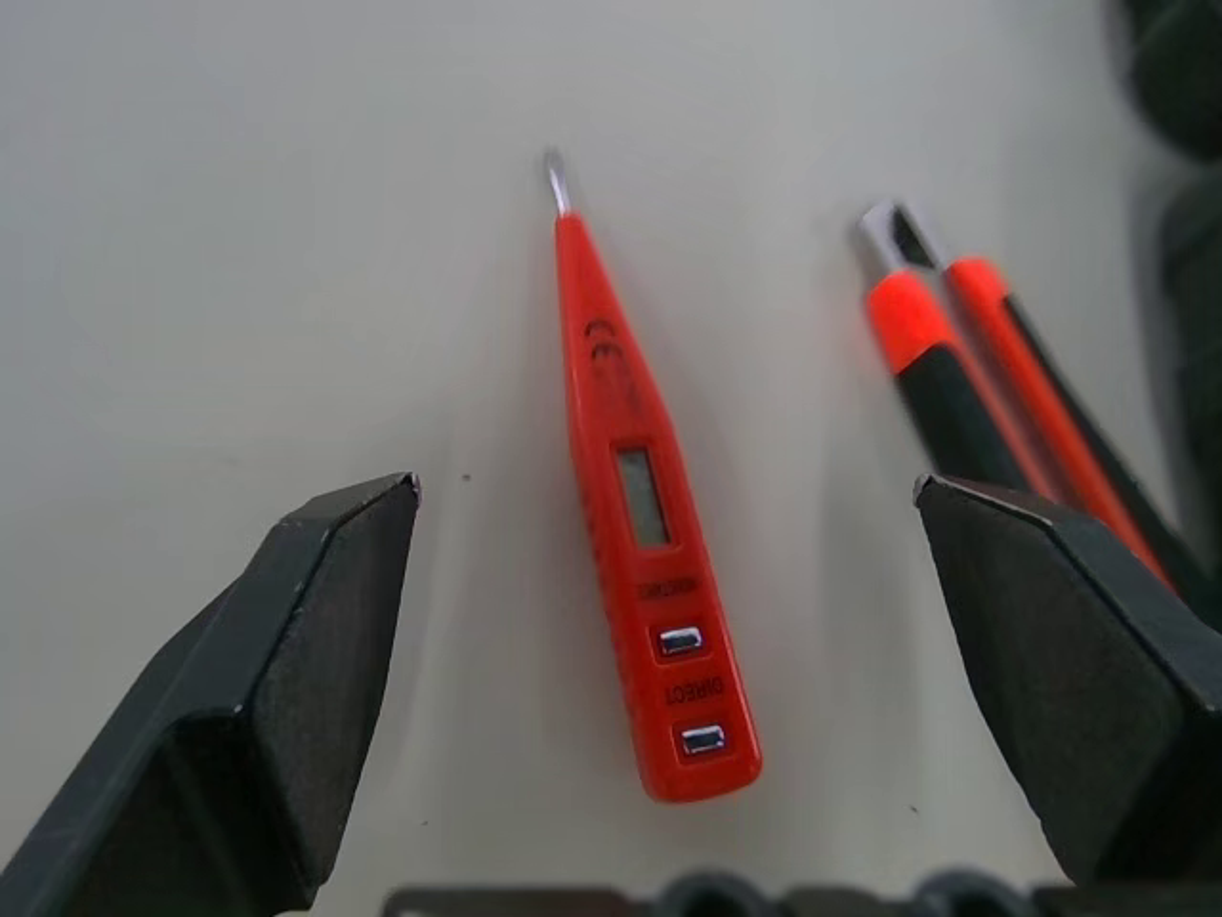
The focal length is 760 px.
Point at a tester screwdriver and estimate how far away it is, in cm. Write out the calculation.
Pixel: (638, 490)
Edge pixels: (578, 487), (682, 460)
Apparent span = √((682 − 578)² + (487 − 460)²) = 107 px
Physical span ≈ 1.8 cm
Depth = focal length × physical span ÷ apparent span = 760 × 1.8 ÷ 107 = 12.8 cm
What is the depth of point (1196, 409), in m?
0.164
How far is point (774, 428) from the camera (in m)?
0.147
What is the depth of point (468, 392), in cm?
13.4
